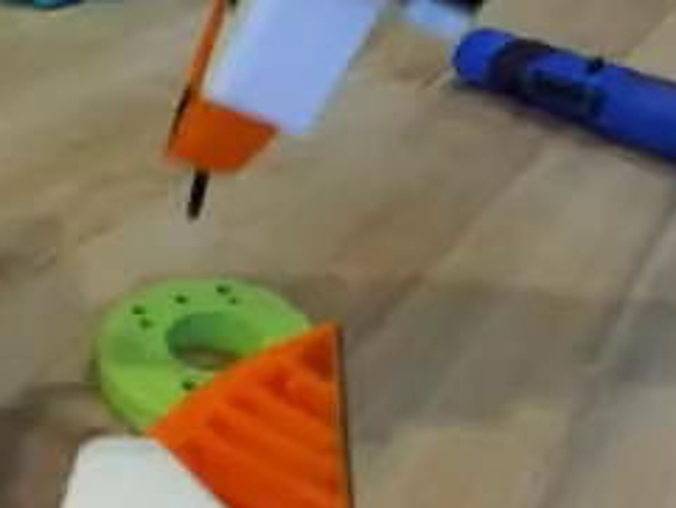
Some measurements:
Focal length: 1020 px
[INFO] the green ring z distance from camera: 40.0 centimeters
